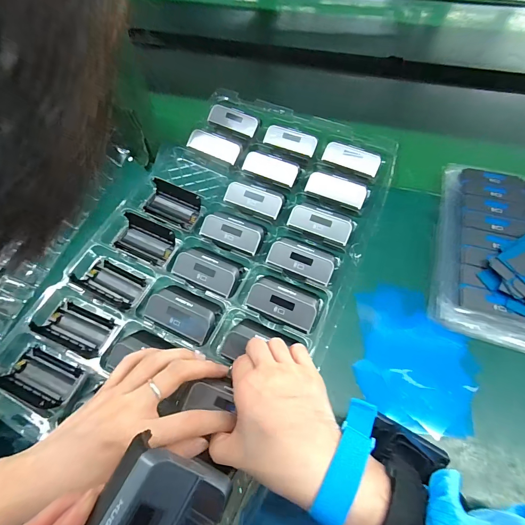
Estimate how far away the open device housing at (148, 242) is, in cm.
38.5
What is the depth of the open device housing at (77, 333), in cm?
34.0
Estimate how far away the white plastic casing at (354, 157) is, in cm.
43.8
